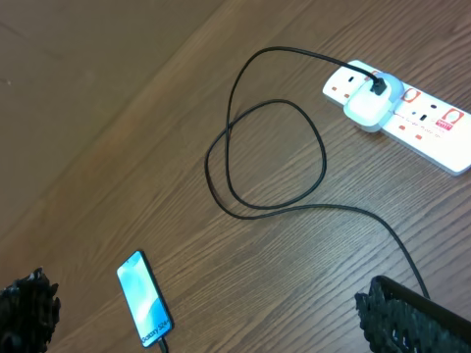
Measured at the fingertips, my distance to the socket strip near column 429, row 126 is 39.6 cm.
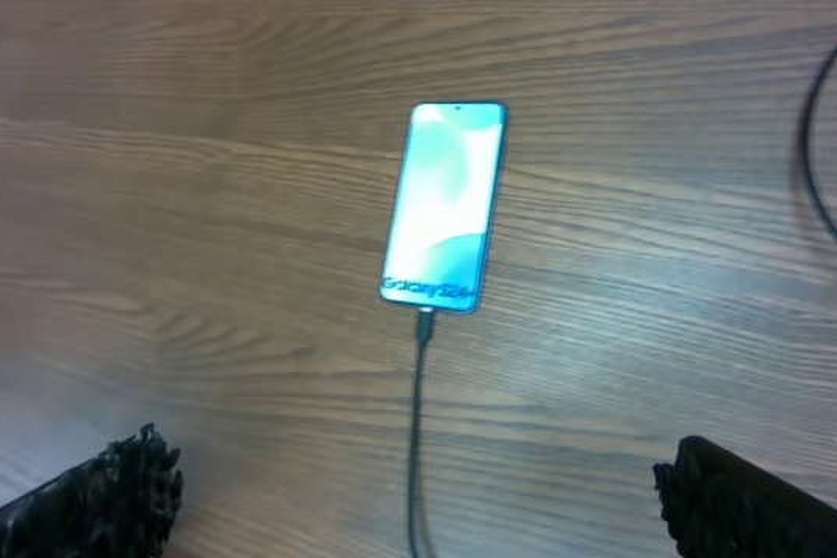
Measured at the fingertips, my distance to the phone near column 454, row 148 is 31.3 cm.
